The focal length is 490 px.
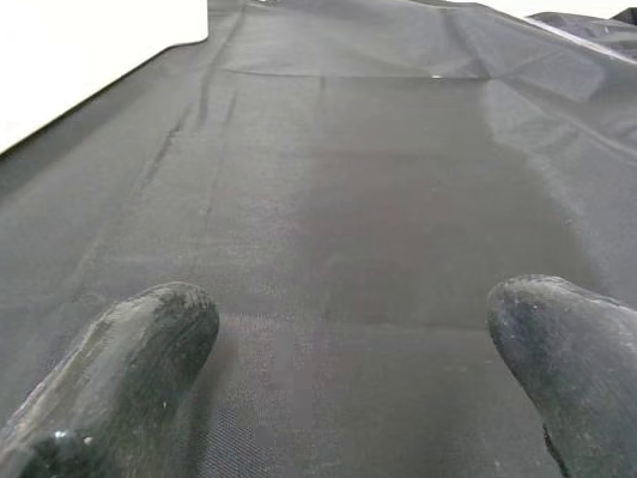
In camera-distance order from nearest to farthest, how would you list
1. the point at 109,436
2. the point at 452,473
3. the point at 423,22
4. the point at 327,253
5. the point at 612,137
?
the point at 109,436 < the point at 452,473 < the point at 327,253 < the point at 612,137 < the point at 423,22

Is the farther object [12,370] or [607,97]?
[607,97]

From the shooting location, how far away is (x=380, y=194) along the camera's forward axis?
219 millimetres

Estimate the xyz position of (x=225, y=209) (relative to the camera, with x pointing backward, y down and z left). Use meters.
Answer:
(-0.206, -0.013, 0.040)

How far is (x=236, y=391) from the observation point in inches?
5.00

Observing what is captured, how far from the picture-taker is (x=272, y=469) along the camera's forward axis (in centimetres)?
11.1

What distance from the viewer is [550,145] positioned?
0.889 feet

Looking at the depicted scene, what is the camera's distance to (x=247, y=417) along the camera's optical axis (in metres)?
0.121

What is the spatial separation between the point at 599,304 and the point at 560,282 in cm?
1.2

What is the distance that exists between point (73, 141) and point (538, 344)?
0.777 feet

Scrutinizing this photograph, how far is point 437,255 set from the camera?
0.185m

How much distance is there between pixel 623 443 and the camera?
62mm

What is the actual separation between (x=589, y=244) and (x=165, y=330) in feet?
0.591

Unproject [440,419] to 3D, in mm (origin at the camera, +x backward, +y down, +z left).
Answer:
(-123, 47, -31)

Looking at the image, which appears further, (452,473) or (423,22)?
(423,22)

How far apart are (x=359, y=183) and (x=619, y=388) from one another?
17.0 centimetres

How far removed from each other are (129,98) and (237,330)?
20.3cm

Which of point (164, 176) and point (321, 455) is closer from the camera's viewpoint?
point (321, 455)

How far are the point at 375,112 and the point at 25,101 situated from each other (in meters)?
0.193

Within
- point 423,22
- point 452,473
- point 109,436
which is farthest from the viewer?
point 423,22

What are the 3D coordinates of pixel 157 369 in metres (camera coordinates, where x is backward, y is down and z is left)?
(-0.074, 0.020, 0.025)

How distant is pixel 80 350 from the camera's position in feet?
0.224

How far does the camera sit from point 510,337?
0.299ft
